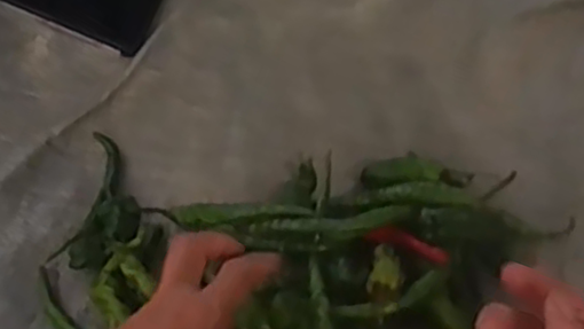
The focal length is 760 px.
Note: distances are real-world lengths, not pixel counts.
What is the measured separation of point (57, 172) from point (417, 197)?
0.820 feet

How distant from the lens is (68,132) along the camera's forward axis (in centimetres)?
54.4

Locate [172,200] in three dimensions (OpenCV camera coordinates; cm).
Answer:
(-8.2, 2.4, 52.0)

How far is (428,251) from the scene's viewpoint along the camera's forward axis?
1.499ft

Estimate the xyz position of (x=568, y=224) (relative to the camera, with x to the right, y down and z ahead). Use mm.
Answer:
(173, 37, 488)

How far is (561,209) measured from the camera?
49.4 cm

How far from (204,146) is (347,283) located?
16.0 centimetres

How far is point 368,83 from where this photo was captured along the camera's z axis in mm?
594

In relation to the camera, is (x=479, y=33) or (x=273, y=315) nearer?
(x=273, y=315)

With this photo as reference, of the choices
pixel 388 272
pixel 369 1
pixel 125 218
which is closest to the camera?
pixel 388 272

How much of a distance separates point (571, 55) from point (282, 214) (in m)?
0.223

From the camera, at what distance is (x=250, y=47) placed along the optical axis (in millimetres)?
610

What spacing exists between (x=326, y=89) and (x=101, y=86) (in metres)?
0.171

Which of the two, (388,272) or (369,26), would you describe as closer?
(388,272)

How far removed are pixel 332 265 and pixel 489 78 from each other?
0.194 meters

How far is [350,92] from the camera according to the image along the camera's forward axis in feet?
1.935

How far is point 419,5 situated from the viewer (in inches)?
23.87

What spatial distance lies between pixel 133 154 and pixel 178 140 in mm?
34

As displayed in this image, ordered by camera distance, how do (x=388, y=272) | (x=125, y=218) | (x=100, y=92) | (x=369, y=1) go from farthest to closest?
(x=369, y=1) > (x=100, y=92) > (x=125, y=218) > (x=388, y=272)

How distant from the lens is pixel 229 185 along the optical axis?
532 millimetres

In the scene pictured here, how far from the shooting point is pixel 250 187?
1.734ft

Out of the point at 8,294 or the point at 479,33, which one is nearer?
the point at 8,294

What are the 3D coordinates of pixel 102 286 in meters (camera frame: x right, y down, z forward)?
(-0.120, 0.077, 0.477)
